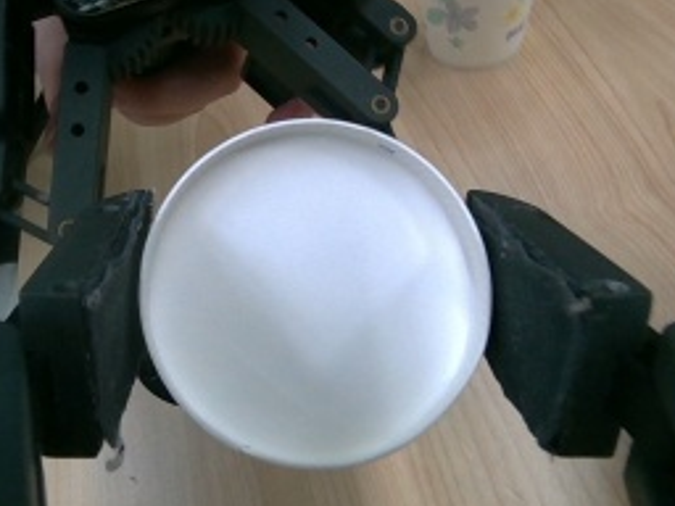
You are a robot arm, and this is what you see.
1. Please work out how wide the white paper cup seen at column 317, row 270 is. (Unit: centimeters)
5.1
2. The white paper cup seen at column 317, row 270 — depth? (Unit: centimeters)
8.7
